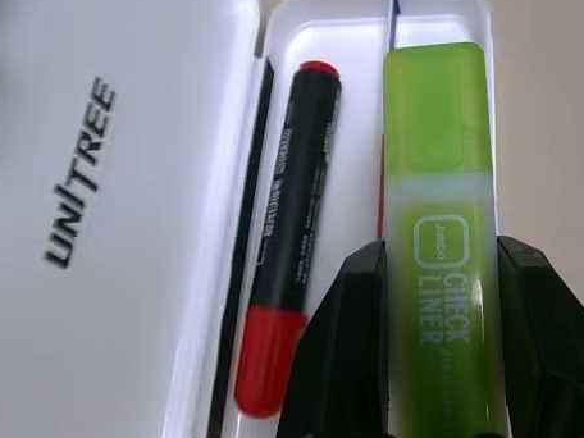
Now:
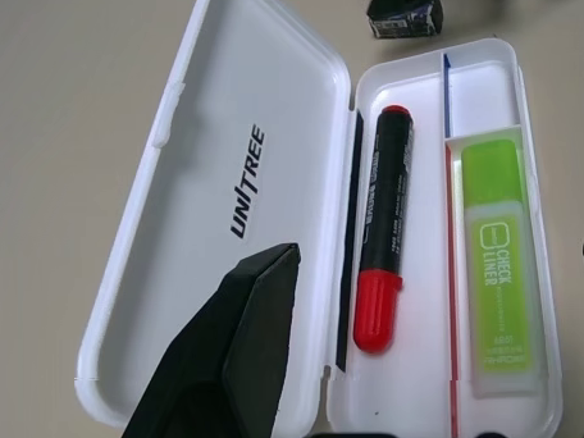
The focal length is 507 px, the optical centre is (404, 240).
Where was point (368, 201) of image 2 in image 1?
[269, 203]
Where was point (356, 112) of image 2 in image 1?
[265, 60]
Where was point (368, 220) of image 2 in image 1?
[267, 232]
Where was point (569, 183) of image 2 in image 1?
[534, 211]
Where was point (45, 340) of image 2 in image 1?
out of view
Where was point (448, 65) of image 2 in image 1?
[398, 11]
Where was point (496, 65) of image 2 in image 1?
[460, 23]
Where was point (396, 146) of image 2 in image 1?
[314, 126]
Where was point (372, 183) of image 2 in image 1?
[277, 176]
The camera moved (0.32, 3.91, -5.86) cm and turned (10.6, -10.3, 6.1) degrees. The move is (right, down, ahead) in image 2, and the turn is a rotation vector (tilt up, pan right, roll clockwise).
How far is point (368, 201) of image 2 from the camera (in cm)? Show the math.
Same point in image 1: (269, 203)
Lens distortion: small
Corrected for the turn = (269, 203) rotated by (-10.6, 10.3, -6.1) degrees = (365, 306)
Shift in y = 306 - 201 = 105 px
Pixels from centre = 306 - 240 = 66 px
Depth = (focal length × move down - pixels from centre × move ahead) / shift = (507 × 3.91 - 66 × (-5.86)) / 105 = (1982.37 - (-386.76)) / 105 = 2369.13 / 105 = 22.6 cm
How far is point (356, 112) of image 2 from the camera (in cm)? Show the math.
Same point in image 1: (265, 60)
Lens distortion: small
Corrected for the turn = (265, 60) rotated by (-10.6, 10.3, -6.1) degrees = (351, 174)
Shift in y = 174 - 112 = 62 px
Pixels from centre = 174 - 240 = -66 px
Depth = (focal length × move down - pixels from centre × move ahead) / shift = (507 × 3.91 - (-66) × (-5.86)) / 62 = (1982.37 - 386.76) / 62 = 1595.61 / 62 = 25.7 cm
